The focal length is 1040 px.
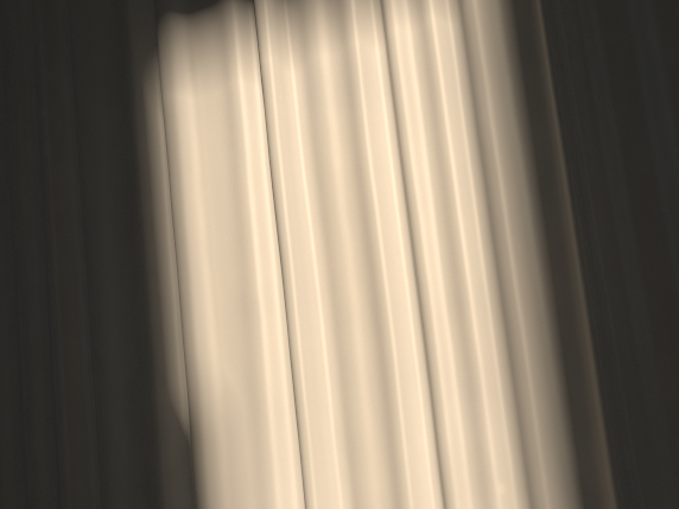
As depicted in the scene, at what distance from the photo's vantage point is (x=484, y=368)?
14.7 feet

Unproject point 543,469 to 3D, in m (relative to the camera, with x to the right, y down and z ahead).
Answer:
(0.85, 0.88, 4.23)

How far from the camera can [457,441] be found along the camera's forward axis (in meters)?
4.45

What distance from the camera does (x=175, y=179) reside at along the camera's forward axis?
539 cm

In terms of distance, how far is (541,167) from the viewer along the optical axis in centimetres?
466

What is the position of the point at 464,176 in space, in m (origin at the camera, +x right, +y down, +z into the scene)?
(0.56, -0.35, 4.79)

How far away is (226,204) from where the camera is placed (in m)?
5.30

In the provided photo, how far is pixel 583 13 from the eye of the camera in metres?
4.75

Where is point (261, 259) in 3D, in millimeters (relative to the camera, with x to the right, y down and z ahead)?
(-373, 29, 5127)

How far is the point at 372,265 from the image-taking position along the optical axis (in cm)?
485

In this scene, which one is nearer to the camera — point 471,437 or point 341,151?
point 471,437

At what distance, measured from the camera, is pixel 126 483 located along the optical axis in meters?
5.11

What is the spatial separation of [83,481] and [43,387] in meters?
0.56

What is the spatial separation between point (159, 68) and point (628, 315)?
2753 millimetres

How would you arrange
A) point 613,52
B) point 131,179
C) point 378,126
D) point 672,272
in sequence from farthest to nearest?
point 131,179 > point 378,126 > point 613,52 > point 672,272

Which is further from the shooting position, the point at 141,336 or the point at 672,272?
the point at 141,336

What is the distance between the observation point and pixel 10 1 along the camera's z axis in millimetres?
6183

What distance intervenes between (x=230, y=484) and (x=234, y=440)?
211mm

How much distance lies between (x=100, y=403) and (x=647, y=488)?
2.72 meters

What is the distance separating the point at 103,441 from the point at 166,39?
6.80ft

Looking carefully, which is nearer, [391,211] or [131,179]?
[391,211]

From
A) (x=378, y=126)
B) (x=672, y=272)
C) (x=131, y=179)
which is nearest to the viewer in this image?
(x=672, y=272)

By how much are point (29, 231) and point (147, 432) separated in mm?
1373
